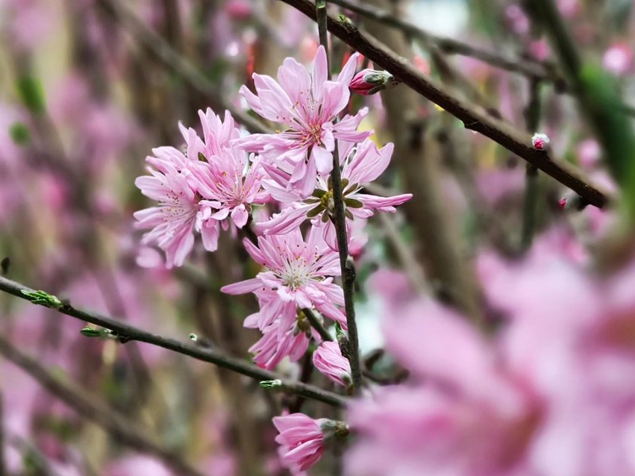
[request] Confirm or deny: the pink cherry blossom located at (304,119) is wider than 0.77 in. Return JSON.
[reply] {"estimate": true}
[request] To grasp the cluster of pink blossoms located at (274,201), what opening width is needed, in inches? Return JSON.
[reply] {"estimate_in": 2.9}
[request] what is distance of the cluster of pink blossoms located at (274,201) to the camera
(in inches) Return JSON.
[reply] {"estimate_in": 14.2}
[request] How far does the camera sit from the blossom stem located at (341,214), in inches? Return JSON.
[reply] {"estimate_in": 13.2}
